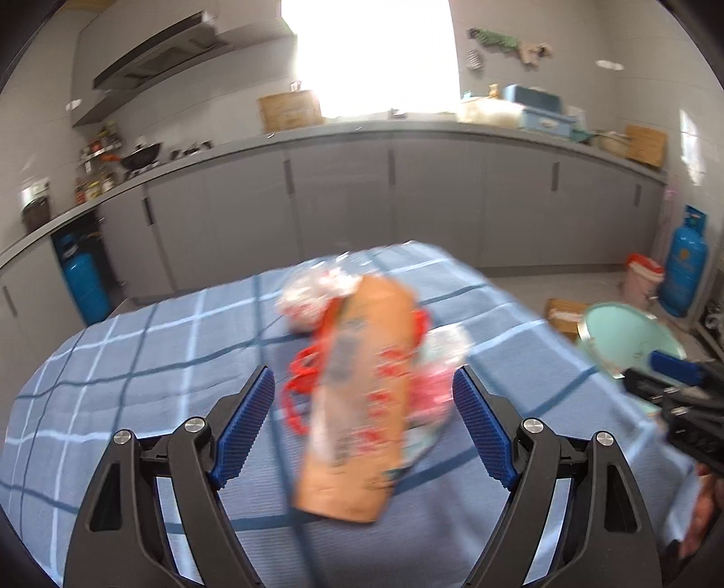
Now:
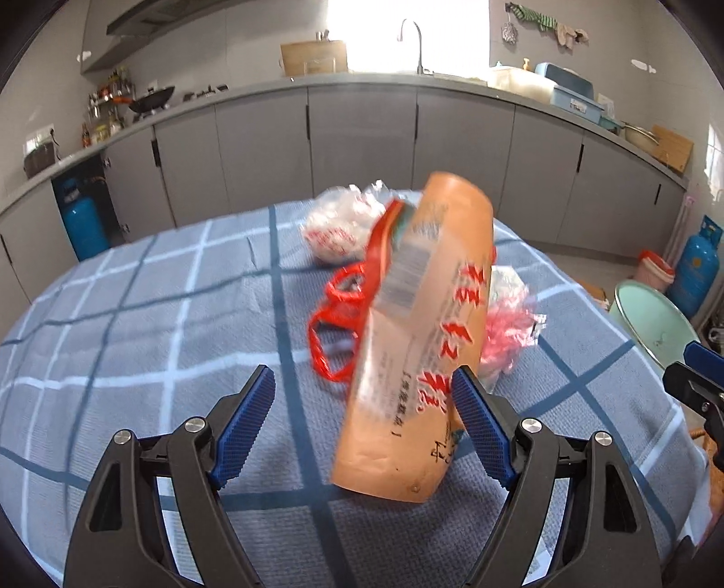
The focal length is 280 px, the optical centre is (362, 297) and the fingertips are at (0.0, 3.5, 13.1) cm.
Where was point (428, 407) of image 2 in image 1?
[365, 453]
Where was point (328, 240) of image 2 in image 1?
[300, 314]
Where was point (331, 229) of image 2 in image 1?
[301, 304]
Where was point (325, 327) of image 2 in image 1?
[297, 392]
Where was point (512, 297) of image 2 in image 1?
[450, 355]
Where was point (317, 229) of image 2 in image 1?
[289, 306]
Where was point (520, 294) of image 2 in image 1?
[459, 351]
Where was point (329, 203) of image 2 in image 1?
[299, 280]
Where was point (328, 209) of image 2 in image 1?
[298, 285]
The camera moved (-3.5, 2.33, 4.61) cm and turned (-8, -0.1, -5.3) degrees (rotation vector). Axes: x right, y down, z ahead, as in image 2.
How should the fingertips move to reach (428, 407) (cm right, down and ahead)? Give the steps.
Match in image 1: (365, 453)
Lens distortion: too large to triangulate
Estimated depth: about 11.3 cm
Right of the camera: about 2.9 cm
Down from the camera: about 4.8 cm
Offset = (right, down, depth) - fingertips = (2.9, 4.8, 11.3) - (0.0, 3.5, 13.1) = (2.9, 1.3, -1.8) cm
Is that point where the fingertips would close? maybe
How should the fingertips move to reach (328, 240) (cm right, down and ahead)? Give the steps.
Match in image 1: (300, 314)
Lens distortion: too large to triangulate
Estimated depth: about 26.0 cm
Right of the camera = (x - centre x) * depth / focal length = (328 - 362) * 26.0 / 280 = -3.2 cm
Down from the camera = (y - centre y) * depth / focal length = (240 - 297) * 26.0 / 280 = -5.3 cm
Offset = (right, down, depth) - fingertips = (-3.2, -5.3, 26.0) - (0.0, 3.5, 13.1) = (-3.2, -8.8, 12.9) cm
Is that point where the fingertips would close? no
